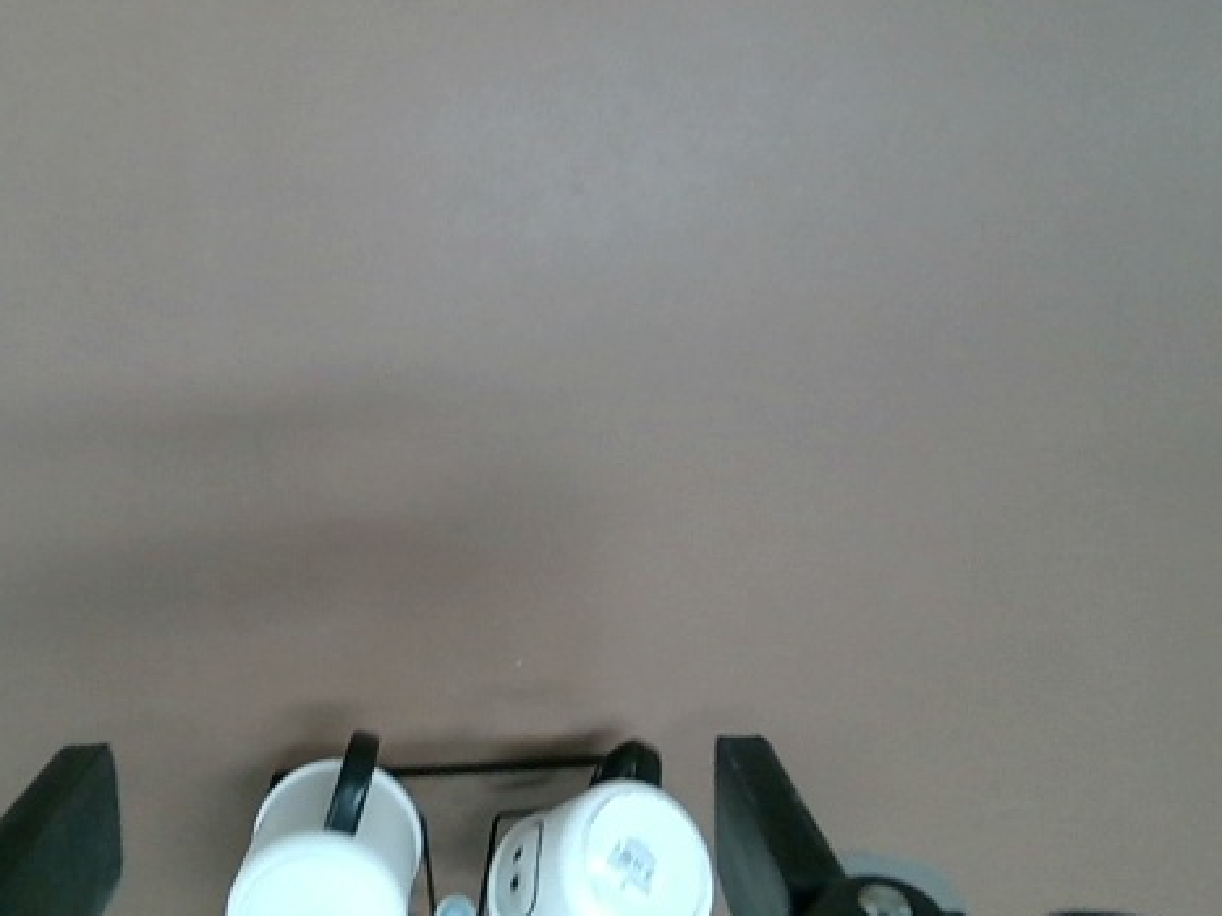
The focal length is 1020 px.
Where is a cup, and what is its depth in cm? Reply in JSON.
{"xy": [317, 896], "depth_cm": 48.7}
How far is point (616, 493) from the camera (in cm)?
61.9
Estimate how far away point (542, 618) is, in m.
0.628
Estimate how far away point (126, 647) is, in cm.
62.3
